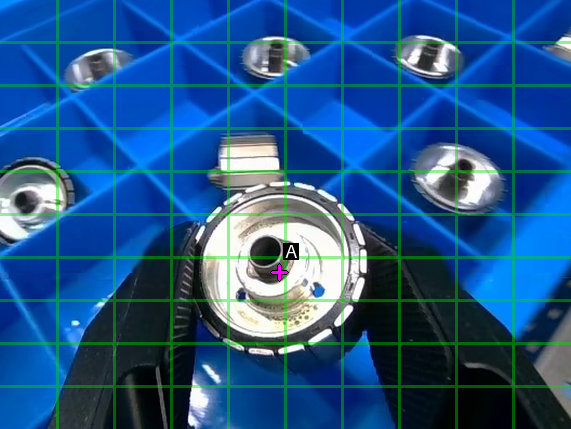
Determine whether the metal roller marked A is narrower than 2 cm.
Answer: No
